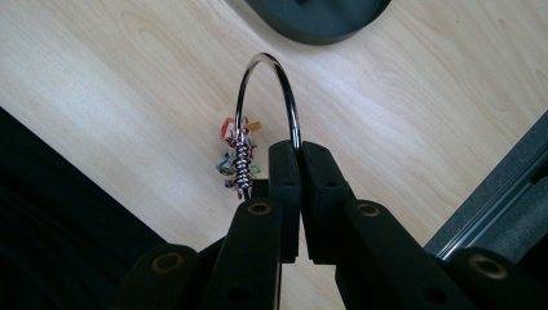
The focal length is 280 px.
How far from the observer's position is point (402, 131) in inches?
12.24

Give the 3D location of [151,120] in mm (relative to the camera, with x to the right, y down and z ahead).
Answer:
(-119, -33, 274)

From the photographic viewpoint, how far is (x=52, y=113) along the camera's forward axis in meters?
0.261

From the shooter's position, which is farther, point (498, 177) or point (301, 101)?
point (498, 177)

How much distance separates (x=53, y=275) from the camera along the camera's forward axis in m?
0.320

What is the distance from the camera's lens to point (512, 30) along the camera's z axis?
1.046 ft

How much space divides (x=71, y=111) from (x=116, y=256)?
171 millimetres

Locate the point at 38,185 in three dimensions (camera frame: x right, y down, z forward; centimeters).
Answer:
(-25.5, 3.3, 30.2)

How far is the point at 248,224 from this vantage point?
0.067 meters

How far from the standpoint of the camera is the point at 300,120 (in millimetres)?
294

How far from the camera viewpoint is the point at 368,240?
61mm

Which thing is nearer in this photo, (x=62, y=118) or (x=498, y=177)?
(x=62, y=118)

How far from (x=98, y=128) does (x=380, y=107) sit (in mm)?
288

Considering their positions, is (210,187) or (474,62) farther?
(474,62)

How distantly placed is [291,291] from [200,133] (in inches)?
7.76

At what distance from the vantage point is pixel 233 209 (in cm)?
29.3

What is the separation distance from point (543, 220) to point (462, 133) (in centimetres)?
129.8
